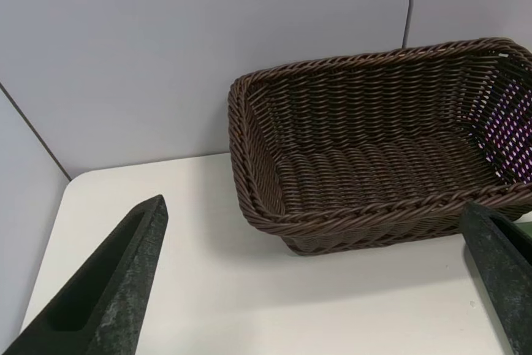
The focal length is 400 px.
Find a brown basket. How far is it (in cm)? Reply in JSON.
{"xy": [382, 137], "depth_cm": 45.3}
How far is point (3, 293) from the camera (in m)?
0.359
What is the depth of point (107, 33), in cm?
36.2
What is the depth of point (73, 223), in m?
0.439
